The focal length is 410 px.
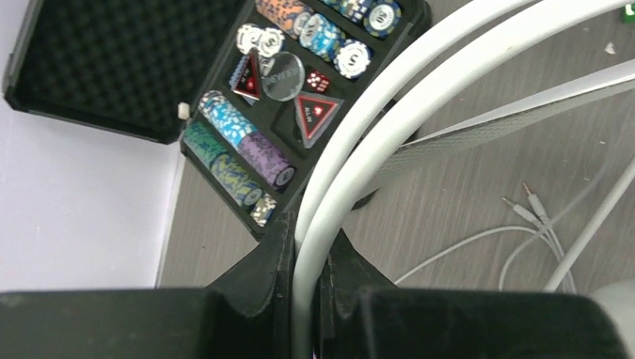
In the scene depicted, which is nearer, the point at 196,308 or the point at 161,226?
the point at 196,308

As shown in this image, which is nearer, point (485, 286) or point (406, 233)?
point (485, 286)

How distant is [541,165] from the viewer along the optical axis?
0.388 metres

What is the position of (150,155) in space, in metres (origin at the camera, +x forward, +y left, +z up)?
(0.639, 0.265, 0.038)

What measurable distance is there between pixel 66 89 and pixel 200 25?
0.179 m

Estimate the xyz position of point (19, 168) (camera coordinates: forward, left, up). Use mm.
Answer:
(494, 370, 14)

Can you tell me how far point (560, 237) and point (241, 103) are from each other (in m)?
0.387

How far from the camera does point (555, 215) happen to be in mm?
382

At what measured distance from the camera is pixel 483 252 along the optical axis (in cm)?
41.6

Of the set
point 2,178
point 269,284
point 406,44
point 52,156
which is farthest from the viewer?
point 52,156

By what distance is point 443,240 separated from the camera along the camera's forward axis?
438mm

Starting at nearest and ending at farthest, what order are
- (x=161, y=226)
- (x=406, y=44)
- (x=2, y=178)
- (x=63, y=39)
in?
(x=406, y=44) → (x=63, y=39) → (x=2, y=178) → (x=161, y=226)

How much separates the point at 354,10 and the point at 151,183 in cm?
42.6

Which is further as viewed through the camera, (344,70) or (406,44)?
(344,70)

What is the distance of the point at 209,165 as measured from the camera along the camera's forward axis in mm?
535

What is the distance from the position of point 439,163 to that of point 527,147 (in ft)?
0.282

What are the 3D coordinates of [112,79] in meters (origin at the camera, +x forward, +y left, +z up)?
(0.498, 0.255, 0.125)

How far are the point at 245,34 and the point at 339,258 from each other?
18.74 inches

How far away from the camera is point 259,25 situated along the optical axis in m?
0.507

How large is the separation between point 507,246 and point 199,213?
440 mm

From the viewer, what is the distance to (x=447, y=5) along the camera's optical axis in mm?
434

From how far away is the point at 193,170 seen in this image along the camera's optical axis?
0.647 meters

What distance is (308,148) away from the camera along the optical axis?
1.554ft
